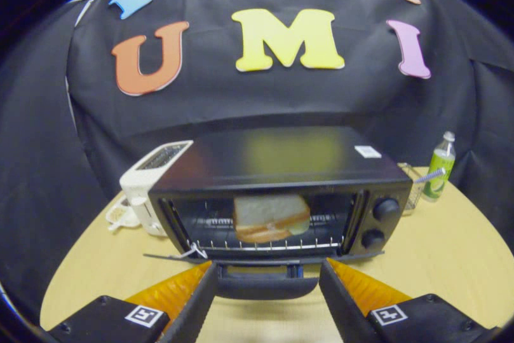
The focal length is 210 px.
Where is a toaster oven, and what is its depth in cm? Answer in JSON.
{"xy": [279, 193], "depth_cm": 21.3}
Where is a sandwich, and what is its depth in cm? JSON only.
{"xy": [272, 217], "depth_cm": 26.9}
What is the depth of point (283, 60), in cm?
55.3
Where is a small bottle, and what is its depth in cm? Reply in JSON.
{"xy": [438, 161], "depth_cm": 37.3}
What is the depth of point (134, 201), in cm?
31.3
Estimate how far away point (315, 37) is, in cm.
50.3
